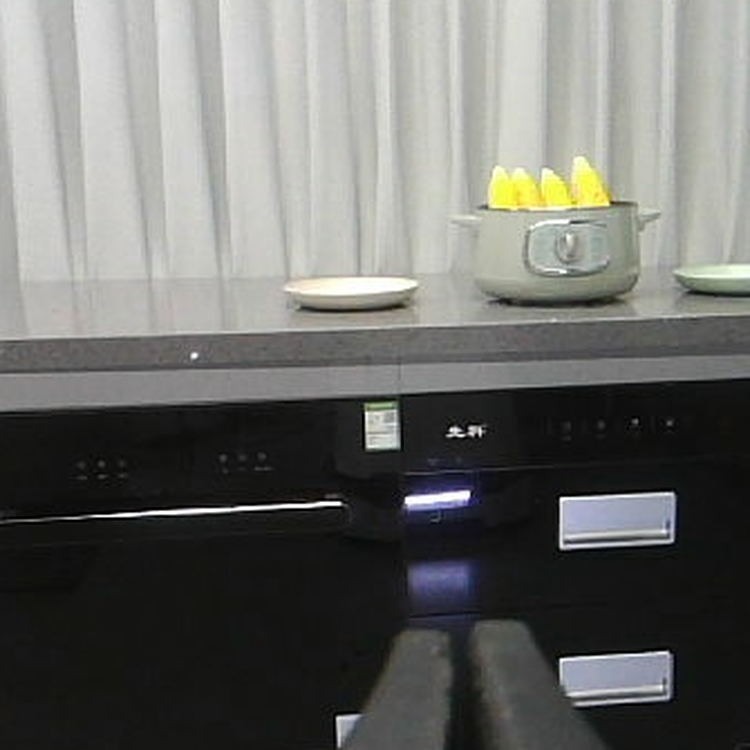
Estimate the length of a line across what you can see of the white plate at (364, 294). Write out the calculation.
Physical size ≈ 17.1 cm
Edges: (289, 294), (413, 294)
Size in the image = 413 - 289 = 124 px
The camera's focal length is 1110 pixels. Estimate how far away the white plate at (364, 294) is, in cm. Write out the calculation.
Depth = focal length * physical size / size in the image = 1110 * 17.1 / 124 = 153.1 cm
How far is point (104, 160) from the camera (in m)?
1.931
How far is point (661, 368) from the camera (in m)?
1.467
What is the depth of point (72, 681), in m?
1.469
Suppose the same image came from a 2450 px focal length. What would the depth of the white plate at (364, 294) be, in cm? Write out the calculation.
Depth = focal length * physical size / size in the image = 2450 * 17.1 / 124 = 337.9 cm
